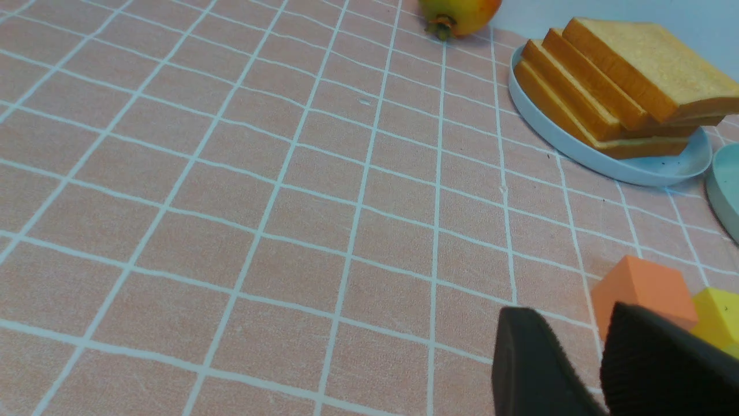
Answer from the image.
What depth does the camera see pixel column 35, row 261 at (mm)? 226 millimetres
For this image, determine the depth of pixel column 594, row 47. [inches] 15.8 inches
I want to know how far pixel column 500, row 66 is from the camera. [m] 0.481 metres
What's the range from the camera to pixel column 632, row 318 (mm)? 109 millimetres
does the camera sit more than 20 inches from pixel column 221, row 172 nope
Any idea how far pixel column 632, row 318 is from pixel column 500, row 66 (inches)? 16.1 inches
